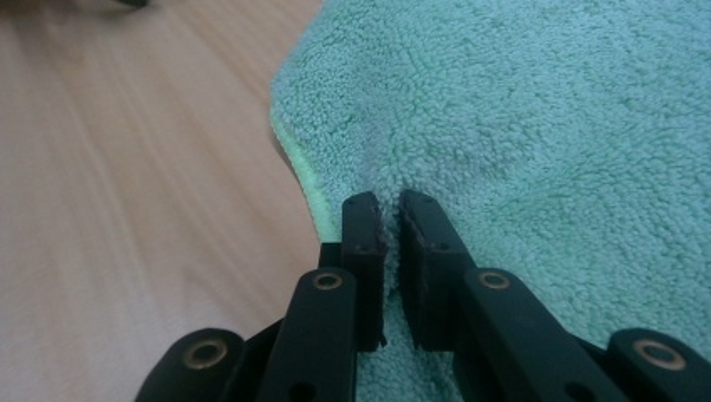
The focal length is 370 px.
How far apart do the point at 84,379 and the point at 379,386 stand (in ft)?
0.315

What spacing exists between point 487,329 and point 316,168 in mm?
72

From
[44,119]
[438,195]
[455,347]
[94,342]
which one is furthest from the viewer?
[44,119]

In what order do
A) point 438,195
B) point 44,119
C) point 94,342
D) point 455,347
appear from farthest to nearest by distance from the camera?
point 44,119, point 94,342, point 438,195, point 455,347

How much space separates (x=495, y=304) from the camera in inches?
2.35

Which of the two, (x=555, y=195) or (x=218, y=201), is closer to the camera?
(x=555, y=195)

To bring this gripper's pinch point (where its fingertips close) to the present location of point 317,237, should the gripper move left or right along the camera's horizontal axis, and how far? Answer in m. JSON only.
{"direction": "left", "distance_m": 0.021}

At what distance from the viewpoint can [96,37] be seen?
0.624 ft

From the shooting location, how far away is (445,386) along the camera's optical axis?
7.7 cm

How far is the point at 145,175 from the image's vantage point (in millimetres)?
144

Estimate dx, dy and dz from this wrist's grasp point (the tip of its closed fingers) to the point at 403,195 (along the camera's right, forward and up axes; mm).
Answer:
(4, -17, 8)

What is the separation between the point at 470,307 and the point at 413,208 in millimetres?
29

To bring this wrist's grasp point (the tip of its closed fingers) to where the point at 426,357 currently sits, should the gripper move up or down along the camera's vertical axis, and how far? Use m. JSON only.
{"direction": "down", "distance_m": 0.028}

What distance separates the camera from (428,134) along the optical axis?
0.103 meters

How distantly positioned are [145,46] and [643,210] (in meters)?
0.212

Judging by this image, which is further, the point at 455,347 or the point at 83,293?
the point at 83,293

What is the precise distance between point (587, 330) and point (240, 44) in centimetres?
17.0

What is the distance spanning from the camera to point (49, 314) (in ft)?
0.407

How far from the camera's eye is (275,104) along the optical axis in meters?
0.136

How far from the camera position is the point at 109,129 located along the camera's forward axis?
158 mm

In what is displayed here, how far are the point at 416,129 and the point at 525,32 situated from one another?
0.058m

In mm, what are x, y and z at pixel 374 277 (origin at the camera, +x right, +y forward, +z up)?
(4, 73, -15)

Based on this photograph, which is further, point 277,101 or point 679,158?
point 277,101

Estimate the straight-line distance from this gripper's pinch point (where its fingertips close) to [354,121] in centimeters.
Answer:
3.4

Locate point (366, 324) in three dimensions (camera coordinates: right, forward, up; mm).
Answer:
(2, 75, -26)

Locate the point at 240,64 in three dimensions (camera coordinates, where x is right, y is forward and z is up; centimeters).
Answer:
(-5.1, 16.2, 6.1)

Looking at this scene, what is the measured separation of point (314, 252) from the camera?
11.7 centimetres
